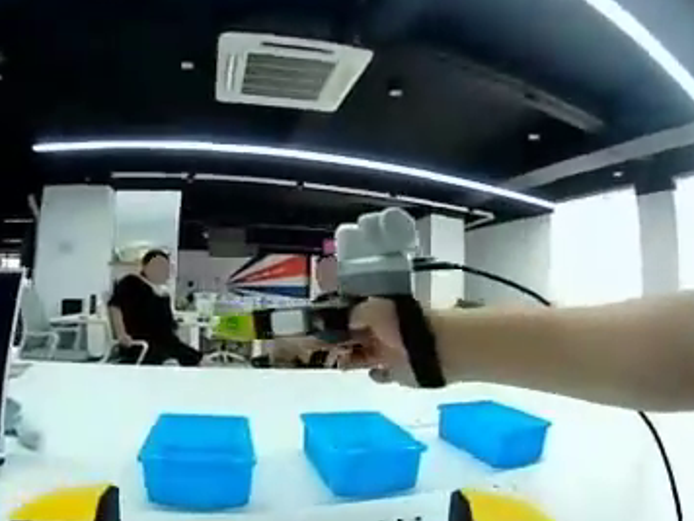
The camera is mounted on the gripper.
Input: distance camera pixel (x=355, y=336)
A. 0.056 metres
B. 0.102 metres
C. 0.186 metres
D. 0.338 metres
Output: D
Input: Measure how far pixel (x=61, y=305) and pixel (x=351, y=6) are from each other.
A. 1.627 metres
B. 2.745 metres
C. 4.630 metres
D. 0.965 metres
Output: C
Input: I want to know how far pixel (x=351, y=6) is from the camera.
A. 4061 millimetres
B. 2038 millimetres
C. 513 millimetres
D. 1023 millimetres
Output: B
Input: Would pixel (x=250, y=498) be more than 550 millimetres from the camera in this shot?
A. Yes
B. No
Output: B
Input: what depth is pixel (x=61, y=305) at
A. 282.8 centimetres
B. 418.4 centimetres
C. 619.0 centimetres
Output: B
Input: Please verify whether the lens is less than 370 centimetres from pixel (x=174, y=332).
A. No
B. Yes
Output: B
